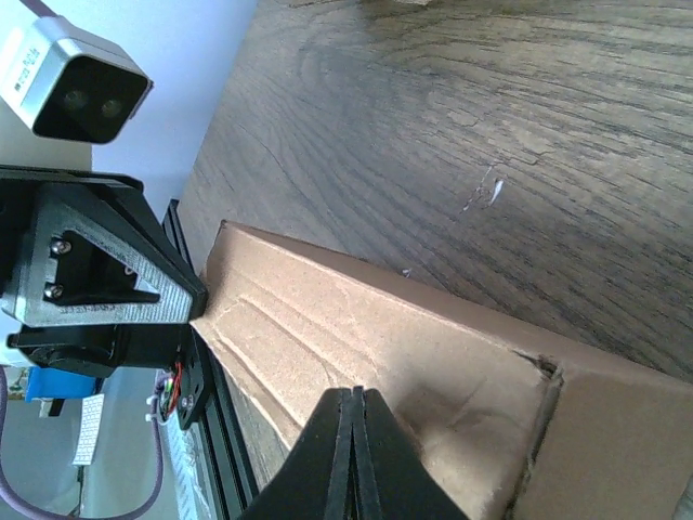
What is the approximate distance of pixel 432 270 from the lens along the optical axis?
217 mm

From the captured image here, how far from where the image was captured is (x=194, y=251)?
0.541m

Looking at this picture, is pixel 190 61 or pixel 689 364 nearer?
pixel 689 364

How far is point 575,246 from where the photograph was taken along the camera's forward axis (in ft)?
0.531

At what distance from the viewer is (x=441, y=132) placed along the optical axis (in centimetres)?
23.3

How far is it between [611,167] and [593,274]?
0.041 metres

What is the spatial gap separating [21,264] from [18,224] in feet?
0.062

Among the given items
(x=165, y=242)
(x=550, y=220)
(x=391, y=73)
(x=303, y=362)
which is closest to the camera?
(x=303, y=362)

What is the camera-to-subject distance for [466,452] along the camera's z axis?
3.14 inches

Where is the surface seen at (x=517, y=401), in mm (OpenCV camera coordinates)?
(31, 26, 76)

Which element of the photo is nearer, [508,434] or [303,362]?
[508,434]

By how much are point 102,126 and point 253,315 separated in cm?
12.0

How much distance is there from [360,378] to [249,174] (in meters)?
0.373

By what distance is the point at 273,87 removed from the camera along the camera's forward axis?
17.44 inches

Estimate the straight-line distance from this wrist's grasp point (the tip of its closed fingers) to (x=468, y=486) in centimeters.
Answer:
2.9

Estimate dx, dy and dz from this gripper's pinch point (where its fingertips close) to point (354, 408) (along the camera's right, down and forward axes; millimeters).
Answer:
(0, -5, -13)

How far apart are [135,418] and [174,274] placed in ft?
1.695

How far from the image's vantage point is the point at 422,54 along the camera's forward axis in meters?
0.260

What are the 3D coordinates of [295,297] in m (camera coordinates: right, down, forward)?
(-0.017, 0.013, 0.144)

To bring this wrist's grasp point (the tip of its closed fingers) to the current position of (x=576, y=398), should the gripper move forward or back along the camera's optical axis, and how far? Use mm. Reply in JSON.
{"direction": "back", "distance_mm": 20}

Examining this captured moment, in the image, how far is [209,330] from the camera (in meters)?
0.182

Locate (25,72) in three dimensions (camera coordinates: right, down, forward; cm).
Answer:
(-12.5, -7.3, 16.3)

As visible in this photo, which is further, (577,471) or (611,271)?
(611,271)

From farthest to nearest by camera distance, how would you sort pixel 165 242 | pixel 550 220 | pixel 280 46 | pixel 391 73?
1. pixel 280 46
2. pixel 391 73
3. pixel 165 242
4. pixel 550 220

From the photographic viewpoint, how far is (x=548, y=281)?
16.7 centimetres

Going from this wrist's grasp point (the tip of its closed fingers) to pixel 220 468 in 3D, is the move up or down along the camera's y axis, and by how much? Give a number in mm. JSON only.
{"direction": "down", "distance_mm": 143}

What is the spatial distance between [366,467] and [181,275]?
14.8cm
